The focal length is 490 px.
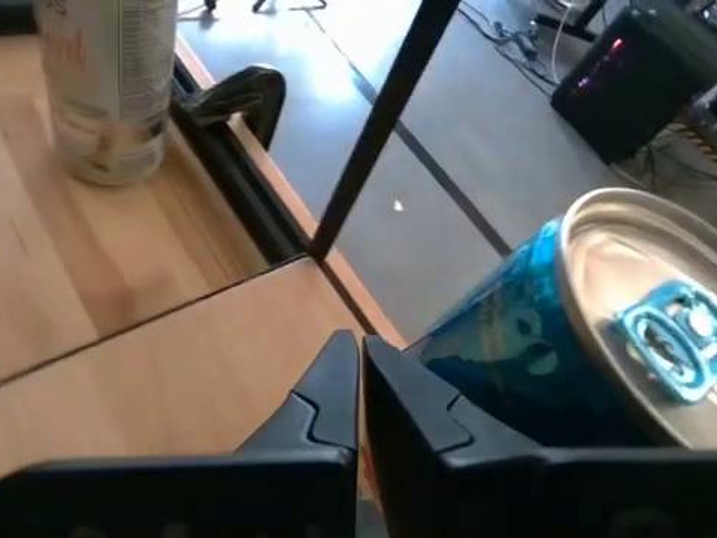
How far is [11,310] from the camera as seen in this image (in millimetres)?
202

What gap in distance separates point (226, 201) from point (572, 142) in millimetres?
2429

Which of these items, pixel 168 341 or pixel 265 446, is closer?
pixel 265 446

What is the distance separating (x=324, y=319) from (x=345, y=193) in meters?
0.056

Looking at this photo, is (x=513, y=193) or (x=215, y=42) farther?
(x=513, y=193)

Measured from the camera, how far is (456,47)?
2.475 m

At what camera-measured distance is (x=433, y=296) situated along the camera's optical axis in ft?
4.824

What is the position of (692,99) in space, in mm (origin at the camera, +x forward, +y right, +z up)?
(2172, 1429, 729)

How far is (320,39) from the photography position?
2.044 meters

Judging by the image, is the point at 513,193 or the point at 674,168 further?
the point at 674,168

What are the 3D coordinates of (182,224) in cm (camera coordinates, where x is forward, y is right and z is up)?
(26.2, -9.7, 2.4)

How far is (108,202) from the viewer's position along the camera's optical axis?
0.250 meters

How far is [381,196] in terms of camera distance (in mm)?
1622

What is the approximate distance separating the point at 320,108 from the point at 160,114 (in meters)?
1.622

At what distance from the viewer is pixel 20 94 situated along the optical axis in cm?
26.3

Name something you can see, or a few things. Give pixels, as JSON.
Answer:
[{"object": "blue can", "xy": [539, 360]}]

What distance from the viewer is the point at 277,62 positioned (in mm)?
1837

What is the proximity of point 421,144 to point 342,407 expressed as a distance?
189.4 centimetres
